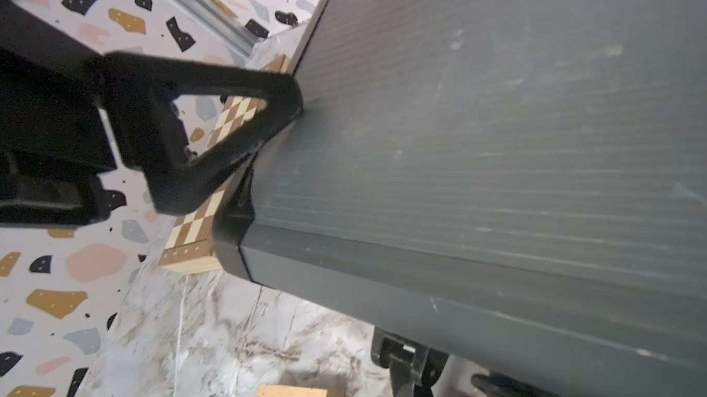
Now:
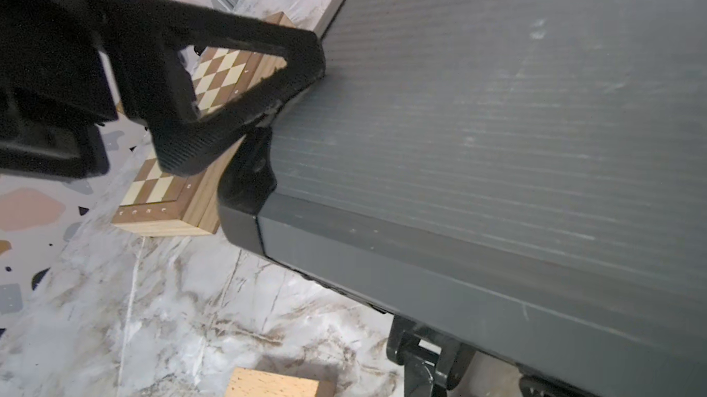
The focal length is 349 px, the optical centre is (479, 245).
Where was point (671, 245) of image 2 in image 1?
[551, 228]
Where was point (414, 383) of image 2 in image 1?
[399, 383]
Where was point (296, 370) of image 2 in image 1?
[312, 382]
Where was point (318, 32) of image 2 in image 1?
[289, 71]
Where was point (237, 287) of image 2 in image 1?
[262, 310]
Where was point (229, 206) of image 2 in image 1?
[219, 240]
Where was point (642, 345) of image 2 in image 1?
[523, 324]
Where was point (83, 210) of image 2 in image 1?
[142, 257]
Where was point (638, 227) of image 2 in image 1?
[526, 214]
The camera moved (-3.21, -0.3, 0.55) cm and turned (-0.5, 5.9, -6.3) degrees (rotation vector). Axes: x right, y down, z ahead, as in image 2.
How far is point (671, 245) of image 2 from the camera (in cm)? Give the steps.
Same point in image 1: (551, 228)
Lens distortion: small
Corrected for the turn = (551, 228) rotated by (0.5, -5.9, 6.3) degrees = (516, 231)
Shift in x = 516 − 671 = -155 px
Pixels from centre = 516 − 479 = 37 px
Depth = (focal length × move right − pixels from centre × move ahead) / shift = (349 × (-3.21) − 37 × 0.55) / (-155) = (-1120.29 − 20.35) / (-155) = -1140.64 / (-155) = 7.4 cm
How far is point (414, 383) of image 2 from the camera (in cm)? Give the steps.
Same point in image 1: (399, 383)
Lens distortion: small, but non-square pixels can throw off triangulation
Estimated depth ≈ 15.5 cm
